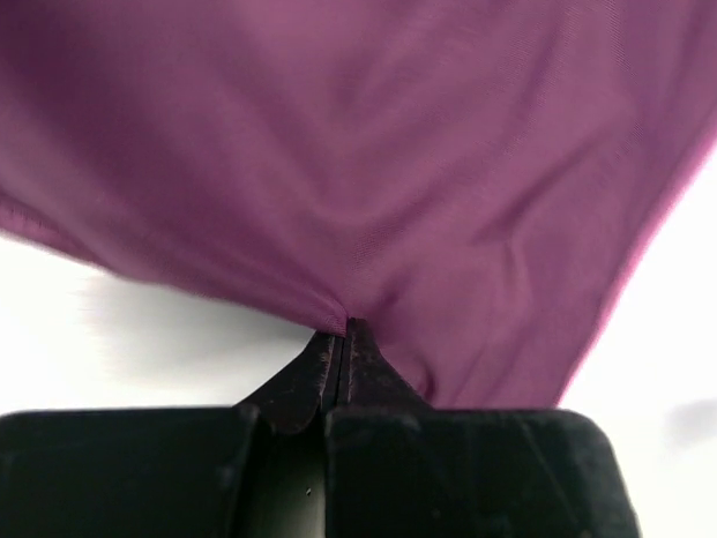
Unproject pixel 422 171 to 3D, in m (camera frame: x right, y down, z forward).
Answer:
(0.020, -0.031, 0.146)

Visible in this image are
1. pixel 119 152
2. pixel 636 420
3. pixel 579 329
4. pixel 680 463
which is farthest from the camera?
pixel 680 463

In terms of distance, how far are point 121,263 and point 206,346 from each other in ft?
0.118

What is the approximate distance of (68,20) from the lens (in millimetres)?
106

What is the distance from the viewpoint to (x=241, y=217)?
13.3 cm

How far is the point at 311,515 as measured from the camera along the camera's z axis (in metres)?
0.067

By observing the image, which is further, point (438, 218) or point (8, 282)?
point (438, 218)

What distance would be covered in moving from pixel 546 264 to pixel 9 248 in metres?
0.172

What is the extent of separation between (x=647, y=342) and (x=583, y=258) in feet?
0.250

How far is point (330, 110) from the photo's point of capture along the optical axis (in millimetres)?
132

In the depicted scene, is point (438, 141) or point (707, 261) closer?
point (438, 141)

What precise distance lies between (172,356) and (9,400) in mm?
46

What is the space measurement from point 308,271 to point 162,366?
0.180 ft

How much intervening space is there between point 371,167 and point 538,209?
6.6cm

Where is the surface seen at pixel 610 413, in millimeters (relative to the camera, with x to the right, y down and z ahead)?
(128, 74, 225)

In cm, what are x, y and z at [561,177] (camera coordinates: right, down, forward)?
(7.3, -3.3, 16.2)

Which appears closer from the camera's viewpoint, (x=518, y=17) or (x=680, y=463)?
(x=518, y=17)

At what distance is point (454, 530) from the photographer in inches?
1.10

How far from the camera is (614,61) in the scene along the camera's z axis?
0.153 meters

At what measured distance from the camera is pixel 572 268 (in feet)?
0.579

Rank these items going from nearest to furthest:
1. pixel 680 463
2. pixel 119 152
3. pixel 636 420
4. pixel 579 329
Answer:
pixel 119 152 → pixel 579 329 → pixel 636 420 → pixel 680 463

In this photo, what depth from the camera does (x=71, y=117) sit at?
0.114m

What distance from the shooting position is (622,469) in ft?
0.098
